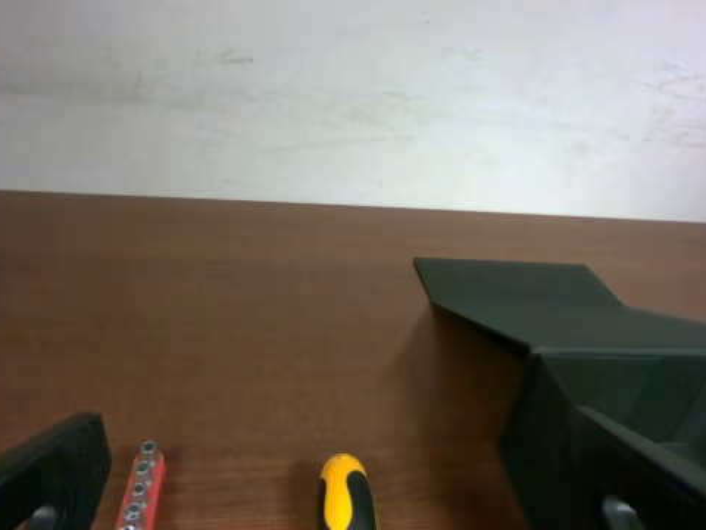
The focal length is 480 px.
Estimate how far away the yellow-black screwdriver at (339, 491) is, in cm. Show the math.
True size ≈ 2.6 cm
Edges: (319, 491), (369, 491)
Apparent size = 369 - 319 = 50 px
Distance = focal length · true size / apparent size = 480 · 2.6 / 50 = 25.0 cm
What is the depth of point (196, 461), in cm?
28.3
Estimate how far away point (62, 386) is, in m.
0.323
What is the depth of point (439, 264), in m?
0.523
